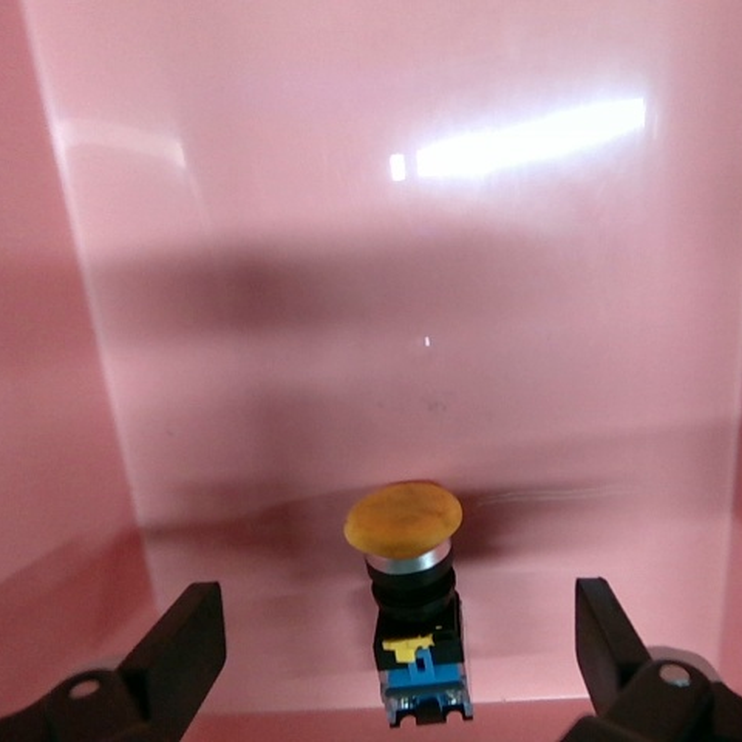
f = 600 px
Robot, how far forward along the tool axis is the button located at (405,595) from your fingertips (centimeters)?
Estimated 2.7 centimeters.
